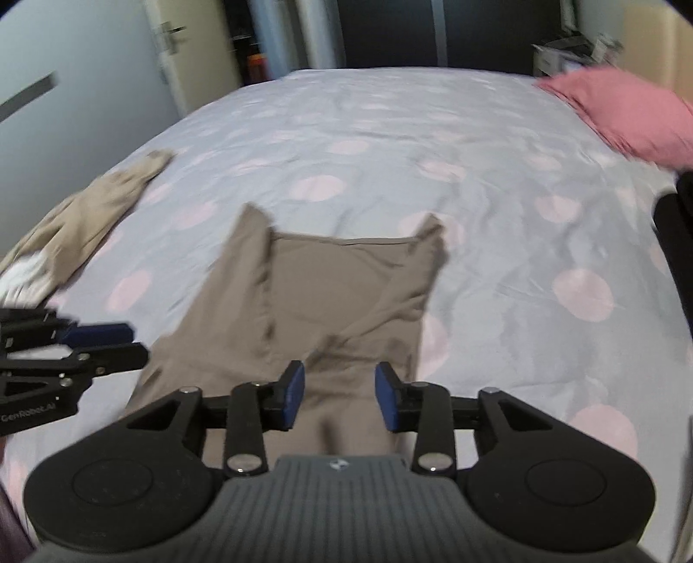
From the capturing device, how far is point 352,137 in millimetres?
563

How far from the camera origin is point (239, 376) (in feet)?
0.80

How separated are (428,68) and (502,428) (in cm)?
149.0

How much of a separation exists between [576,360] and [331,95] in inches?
36.71

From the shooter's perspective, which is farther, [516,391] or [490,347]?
[490,347]

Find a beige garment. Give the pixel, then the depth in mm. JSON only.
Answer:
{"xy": [87, 208], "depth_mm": 443}

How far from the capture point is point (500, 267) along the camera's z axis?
0.941 feet

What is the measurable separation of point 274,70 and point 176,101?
1.93m

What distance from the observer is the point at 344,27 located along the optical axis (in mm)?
1834

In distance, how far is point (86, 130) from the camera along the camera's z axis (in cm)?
124.1

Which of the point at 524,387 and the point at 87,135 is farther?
the point at 87,135

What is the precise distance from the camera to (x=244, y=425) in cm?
6.9

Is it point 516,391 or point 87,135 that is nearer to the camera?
point 516,391

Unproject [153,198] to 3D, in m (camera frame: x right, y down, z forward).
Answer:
(-0.363, -0.178, 0.526)

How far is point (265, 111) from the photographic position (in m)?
0.84

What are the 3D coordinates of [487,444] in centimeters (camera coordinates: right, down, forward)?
(3.5, 3.7, 6.7)

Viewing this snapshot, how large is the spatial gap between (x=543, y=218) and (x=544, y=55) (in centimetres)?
180.1

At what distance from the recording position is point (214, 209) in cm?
44.1
